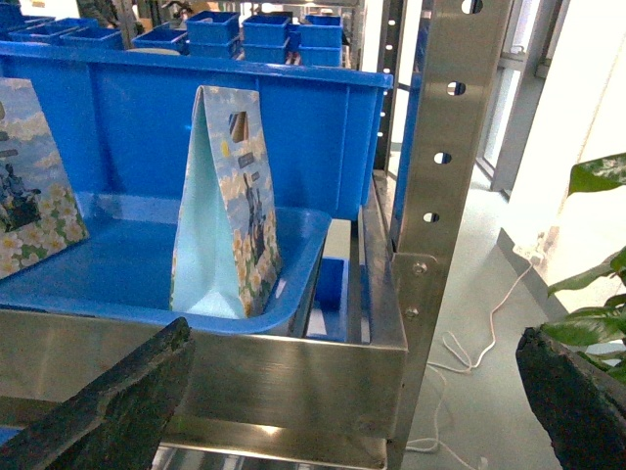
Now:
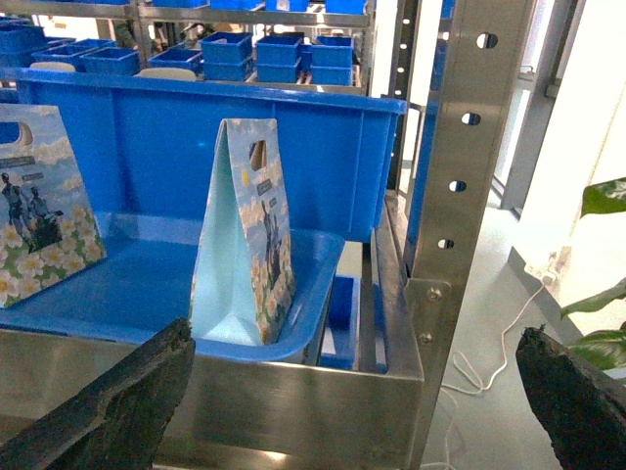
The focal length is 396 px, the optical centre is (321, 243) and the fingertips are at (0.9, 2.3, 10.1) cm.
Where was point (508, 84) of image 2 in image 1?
[493, 51]
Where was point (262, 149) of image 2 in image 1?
[244, 121]
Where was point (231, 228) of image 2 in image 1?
[211, 201]
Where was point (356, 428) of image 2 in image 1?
[343, 399]
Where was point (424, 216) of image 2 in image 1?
[410, 190]
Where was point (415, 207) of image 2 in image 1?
[400, 181]
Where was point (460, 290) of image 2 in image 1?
[445, 264]
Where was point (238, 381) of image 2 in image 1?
[221, 354]
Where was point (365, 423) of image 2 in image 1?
[351, 394]
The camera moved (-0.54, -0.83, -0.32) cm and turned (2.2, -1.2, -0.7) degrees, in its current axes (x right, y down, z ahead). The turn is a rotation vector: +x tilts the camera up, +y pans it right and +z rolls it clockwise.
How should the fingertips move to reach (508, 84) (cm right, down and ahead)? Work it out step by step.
Match in image 1: (493, 51)
Lens distortion: small, but the shift is too small to rely on once the turn is undone
Depth by eye ≈ 26.9 cm
Right of the camera = (x - centre x) · depth / focal length = (508 - 321) · 26.9 / 396 = 12.7 cm
Down from the camera = (y - centre y) · depth / focal length = (84 - 243) · 26.9 / 396 = -10.8 cm
Offset = (right, down, depth) - fingertips = (12.7, -10.8, 26.9) - (0.9, 2.3, 10.1) = (11.8, -13.1, 16.8) cm
Would closing now pinch that exact spot? no
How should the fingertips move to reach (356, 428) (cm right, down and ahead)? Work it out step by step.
Match in image 1: (343, 399)
Lens distortion: small
With the camera's turn undone = (343, 399) rotated by (-2.2, 1.2, 0.7) degrees = (350, 417)
Disparity in y = 417 - 428 = -11 px
Pixels from centre = 417 - 243 = 174 px
Depth = (focal length · move down - pixels from centre · move ahead) / disparity = (396 · (-0.83) - 174 · (-0.32)) / (-11) = (-328.68 - (-55.68)) / (-11) = -273 / (-11) = 24.8 cm
Right of the camera = (x - centre x) · depth / focal length = (356 - 321) · 24.8 / 396 = 2.2 cm
Down from the camera = (y - centre y) · depth / focal length = (428 - 243) · 24.8 / 396 = 11.6 cm
Offset = (right, down, depth) - fingertips = (2.2, 11.6, 24.8) - (0.9, 2.3, 10.1) = (1.3, 9.3, 14.7) cm
Would closing now pinch that exact spot? no
